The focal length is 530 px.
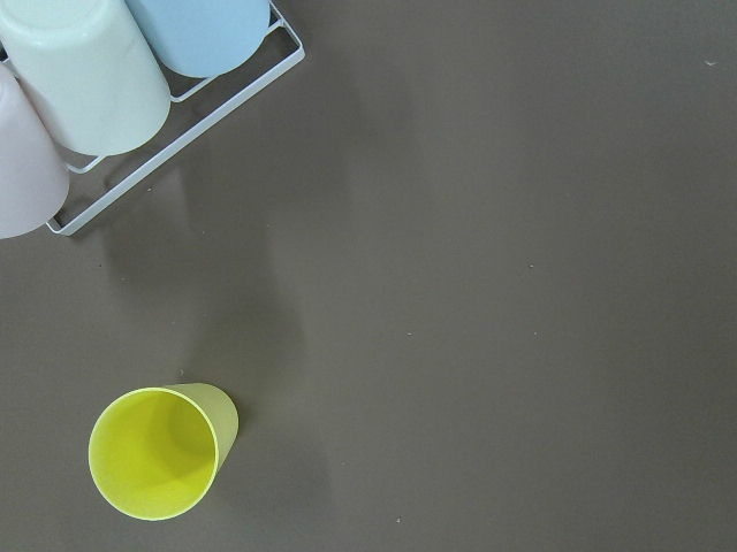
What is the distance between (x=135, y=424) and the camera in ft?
1.128

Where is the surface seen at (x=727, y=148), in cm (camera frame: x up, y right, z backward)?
(9.4, 26.0, -38.6)

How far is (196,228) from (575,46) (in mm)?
309

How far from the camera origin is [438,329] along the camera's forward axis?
15.17 inches

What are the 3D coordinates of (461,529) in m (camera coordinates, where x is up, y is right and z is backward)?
(-0.179, 0.066, -0.379)

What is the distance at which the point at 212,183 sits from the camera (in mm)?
394

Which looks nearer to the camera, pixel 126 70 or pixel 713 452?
pixel 126 70

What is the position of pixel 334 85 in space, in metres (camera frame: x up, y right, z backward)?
(0.143, -0.025, -0.395)

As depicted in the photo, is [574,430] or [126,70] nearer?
[126,70]

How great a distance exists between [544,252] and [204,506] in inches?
12.04

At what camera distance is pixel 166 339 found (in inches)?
15.34

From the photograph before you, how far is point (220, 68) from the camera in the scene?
309 mm

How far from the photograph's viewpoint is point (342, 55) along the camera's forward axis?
1.300 ft

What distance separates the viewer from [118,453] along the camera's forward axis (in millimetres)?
324

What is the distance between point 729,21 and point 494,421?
0.341m

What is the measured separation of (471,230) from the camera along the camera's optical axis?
0.388m

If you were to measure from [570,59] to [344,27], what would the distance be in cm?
16.8

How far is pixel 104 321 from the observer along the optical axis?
0.391 metres

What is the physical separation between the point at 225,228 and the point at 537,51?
0.264m

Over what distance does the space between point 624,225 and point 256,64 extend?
29.4 centimetres
